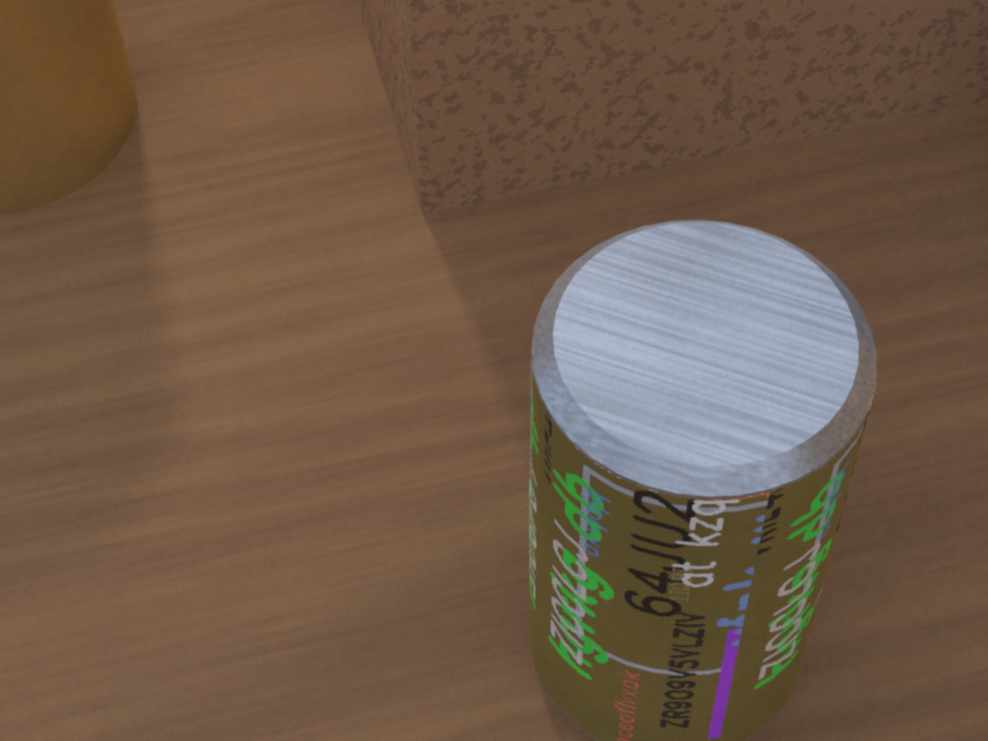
depth reading for the spot at pixel (766, 131) ... 55 cm
point-to-point distance the spot at pixel (82, 62)–the can at (688, 476) ... 25 cm
the can at (688, 476) distance from lens ... 34 cm
the spot at pixel (426, 384) z-depth ... 50 cm
viewer distance to the spot at pixel (561, 178) ... 54 cm
